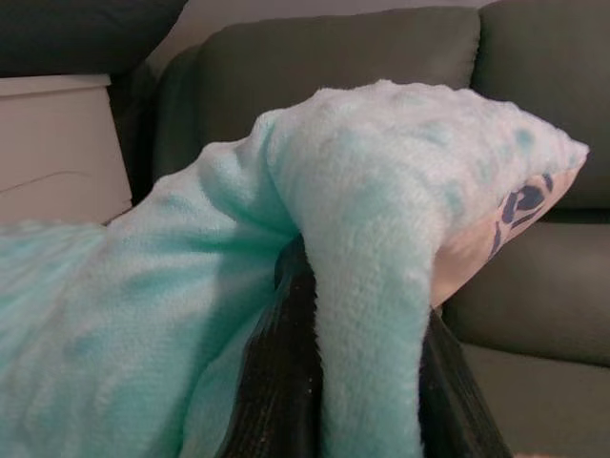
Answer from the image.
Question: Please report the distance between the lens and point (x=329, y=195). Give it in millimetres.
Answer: Depth: 68 millimetres.

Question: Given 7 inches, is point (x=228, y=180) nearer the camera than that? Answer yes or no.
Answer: yes

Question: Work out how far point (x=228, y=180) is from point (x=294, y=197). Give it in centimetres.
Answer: I get 3 centimetres.

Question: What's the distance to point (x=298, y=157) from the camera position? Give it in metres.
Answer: Estimated at 0.09 metres.

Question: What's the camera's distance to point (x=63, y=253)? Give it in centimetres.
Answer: Somewhere near 17 centimetres.

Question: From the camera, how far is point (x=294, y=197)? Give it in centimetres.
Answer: 9 centimetres, roughly.

